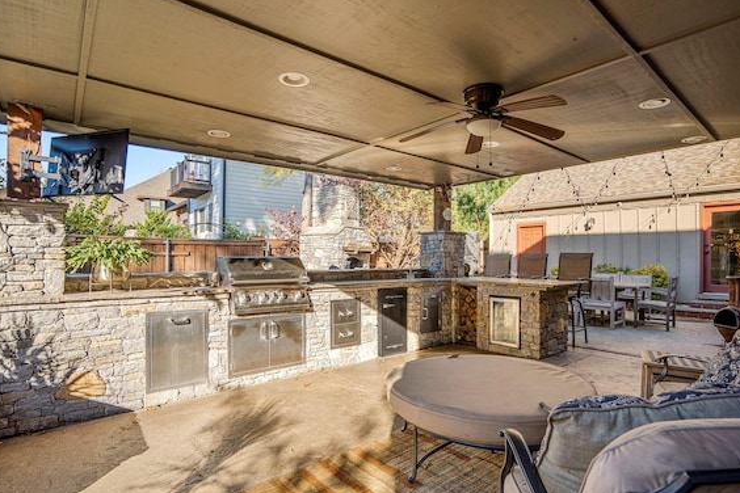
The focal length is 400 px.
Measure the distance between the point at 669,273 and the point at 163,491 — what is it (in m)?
10.6

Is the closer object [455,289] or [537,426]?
[537,426]

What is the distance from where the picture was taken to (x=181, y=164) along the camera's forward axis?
13011 millimetres

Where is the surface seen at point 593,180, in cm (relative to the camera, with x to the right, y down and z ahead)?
(629, -185, 1101)

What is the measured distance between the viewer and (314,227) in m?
11.6

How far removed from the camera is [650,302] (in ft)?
23.8

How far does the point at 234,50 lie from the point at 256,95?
0.73 meters

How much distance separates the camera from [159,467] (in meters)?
2.63

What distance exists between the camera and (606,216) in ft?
33.4

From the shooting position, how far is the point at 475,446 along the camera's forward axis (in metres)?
1.98

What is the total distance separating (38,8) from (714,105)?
514cm

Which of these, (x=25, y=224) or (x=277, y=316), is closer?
(x=25, y=224)

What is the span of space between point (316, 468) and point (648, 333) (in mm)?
6561

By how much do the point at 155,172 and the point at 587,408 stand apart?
22.3m

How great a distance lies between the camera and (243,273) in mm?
4197

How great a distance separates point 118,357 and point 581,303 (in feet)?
22.2

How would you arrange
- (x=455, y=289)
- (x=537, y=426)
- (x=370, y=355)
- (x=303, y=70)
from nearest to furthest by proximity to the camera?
(x=537, y=426)
(x=303, y=70)
(x=370, y=355)
(x=455, y=289)

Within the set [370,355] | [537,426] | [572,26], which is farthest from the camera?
[370,355]

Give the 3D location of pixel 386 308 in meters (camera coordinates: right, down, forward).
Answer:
(0.23, 0.86, 5.44)

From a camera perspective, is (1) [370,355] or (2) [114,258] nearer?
(2) [114,258]

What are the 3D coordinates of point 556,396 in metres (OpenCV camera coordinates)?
(1.09, 0.87, 2.26)

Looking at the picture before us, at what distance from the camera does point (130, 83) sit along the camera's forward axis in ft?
10.6

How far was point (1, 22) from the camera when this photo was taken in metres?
2.39
